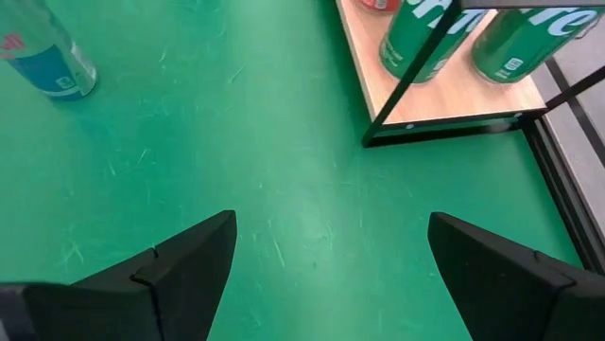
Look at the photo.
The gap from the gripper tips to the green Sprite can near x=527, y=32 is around 292 mm.
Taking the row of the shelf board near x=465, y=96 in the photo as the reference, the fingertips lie below it.
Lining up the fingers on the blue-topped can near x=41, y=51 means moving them 232 mm left and 60 mm up.
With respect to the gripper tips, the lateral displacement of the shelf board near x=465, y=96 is 156 mm right.
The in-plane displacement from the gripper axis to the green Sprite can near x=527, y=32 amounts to 191 mm right and 77 mm up.
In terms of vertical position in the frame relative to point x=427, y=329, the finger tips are further up.
